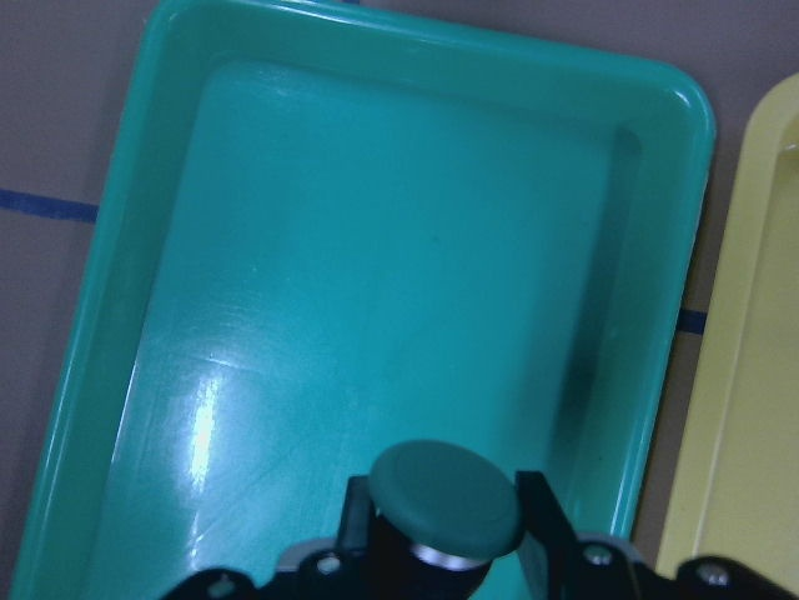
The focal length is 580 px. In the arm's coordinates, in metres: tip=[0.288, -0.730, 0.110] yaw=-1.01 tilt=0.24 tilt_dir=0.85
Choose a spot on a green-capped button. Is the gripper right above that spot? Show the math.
Green-capped button: pixel (437, 490)
Going straight down, the gripper lands at: (445, 454)
Gap right in the image ≈ -0.001 m
Gap up in the image ≈ 0.010 m (measured parallel to the ground, though from here the point appears below the landing spot)
Image right, in the arm's axes = (cos(yaw), sin(yaw)) = (cos(-1.01), sin(-1.01)) = (0.532, -0.847)
Image up, in the arm's axes = (-sin(yaw), cos(yaw)) = (0.847, 0.532)
Move = gap right · image right + gap up · image up = -0.001 · (0.532, -0.847) + 0.010 · (0.847, 0.532) = (0.008, 0.006) m
Target = tip + move = (0.288, -0.730) + (0.008, 0.006) = (0.296, -0.724) m
Distance to move = √(0.008² + 0.006²) = 0.010 m
Lined up (within 0.02 m)? 0.010 < 0.02, so yes
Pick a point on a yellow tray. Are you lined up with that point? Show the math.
Yellow tray: pixel (733, 506)
Going straight down, the gripper lands at: (445, 454)
Gap right in the image ≈ 0.125 m
Gap up in the image ≈ -0.023 m
Image right, in the arm's axes = (cos(yaw), sin(yaw)) = (cos(-1.01), sin(-1.01)) = (0.532, -0.847)
Image up, in the arm's axes = (-sin(yaw), cos(yaw)) = (0.847, 0.532)
Move = gap right · image right + gap up · image up = 0.125 · (0.532, -0.847) + (-0.023) · (0.847, 0.532) = (0.047, -0.118) m
Target = tip + move = (0.288, -0.730) + (0.047, -0.118) = (0.335, -0.848) m
Distance to move = √(0.047² + (-0.118)²) = 0.127 m
Lined up (within 0.02 m)? 0.127 ≥ 0.02, so no
